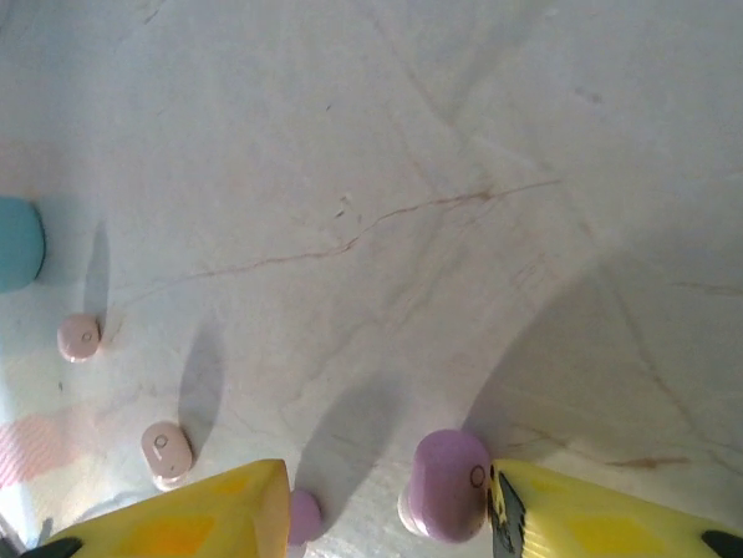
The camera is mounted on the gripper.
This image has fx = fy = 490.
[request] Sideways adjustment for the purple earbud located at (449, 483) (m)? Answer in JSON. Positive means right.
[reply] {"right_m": 0.012}
